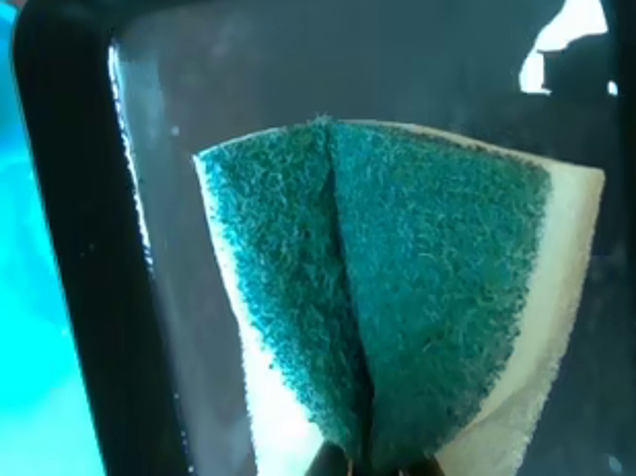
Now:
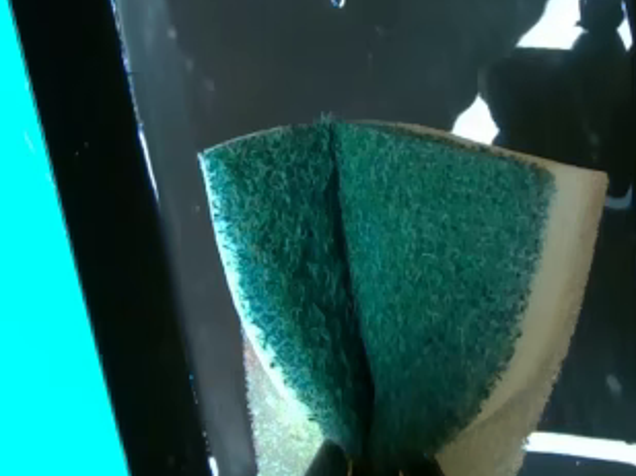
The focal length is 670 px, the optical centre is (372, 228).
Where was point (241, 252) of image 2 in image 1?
moved
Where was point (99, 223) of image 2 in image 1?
[102, 317]
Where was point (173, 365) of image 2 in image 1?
[173, 456]
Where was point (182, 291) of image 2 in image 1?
[181, 380]
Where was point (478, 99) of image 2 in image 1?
hidden
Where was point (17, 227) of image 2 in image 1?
[12, 318]
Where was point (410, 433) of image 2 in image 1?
on the gripper
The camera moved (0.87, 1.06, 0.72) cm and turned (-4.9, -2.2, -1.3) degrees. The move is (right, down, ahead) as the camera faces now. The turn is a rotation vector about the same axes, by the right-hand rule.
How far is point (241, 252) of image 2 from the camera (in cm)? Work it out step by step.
Same point in image 1: it moved, so can't triangulate
Depth ≈ 9.2 cm
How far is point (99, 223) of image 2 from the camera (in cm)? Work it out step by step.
Same point in image 1: (102, 317)
Lens distortion: small
With the camera's turn undone = (102, 317) rotated by (4.9, 2.2, 1.3) degrees = (132, 253)
Shift in x = 132 - 99 = 33 px
Pixels from centre = 132 - 372 = -240 px
Depth = (focal length * move right - pixels from centre * move ahead) / shift = (670 * 0.87 - (-240) * 0.72) / 33 = (582.9 - (-172.8)) / 33 = 755.7 / 33 = 22.9 cm
